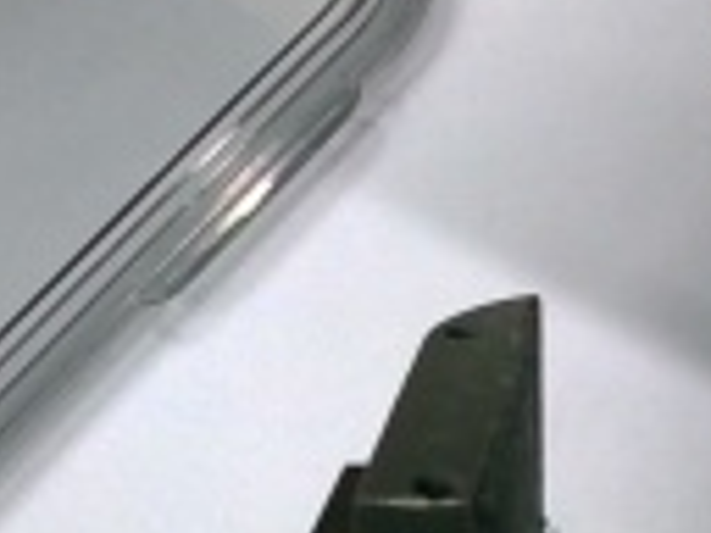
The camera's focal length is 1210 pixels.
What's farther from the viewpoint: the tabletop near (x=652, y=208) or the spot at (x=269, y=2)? The spot at (x=269, y=2)
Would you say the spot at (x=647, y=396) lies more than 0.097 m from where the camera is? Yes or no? Yes
